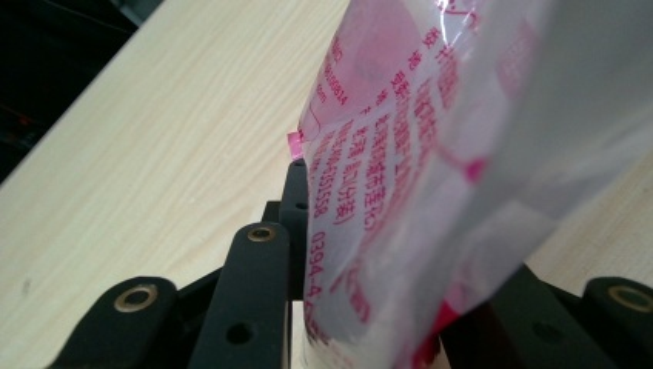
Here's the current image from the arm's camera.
Camera-to-surface at [14, 220] range, in cm?
34.9cm

Next, the distance between the surface at [71, 49] and the surface at [57, 37]. I need it in cm.
5.7cm

Tell me the distance between the surface at [219, 248] and the surface at [14, 220]. I need it in cm.
30.7cm

